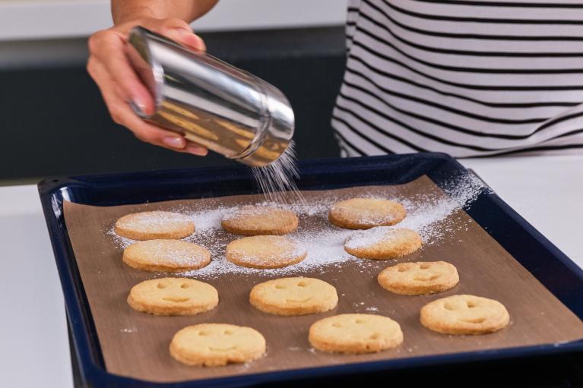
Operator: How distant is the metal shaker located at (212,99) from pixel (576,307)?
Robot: about 27.5 centimeters
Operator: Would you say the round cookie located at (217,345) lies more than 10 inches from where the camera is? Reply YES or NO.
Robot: YES
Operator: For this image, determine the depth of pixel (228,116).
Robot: about 86.3 centimeters
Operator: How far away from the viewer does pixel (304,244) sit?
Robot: about 98.7 centimeters
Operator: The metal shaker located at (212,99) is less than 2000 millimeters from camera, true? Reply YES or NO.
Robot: YES
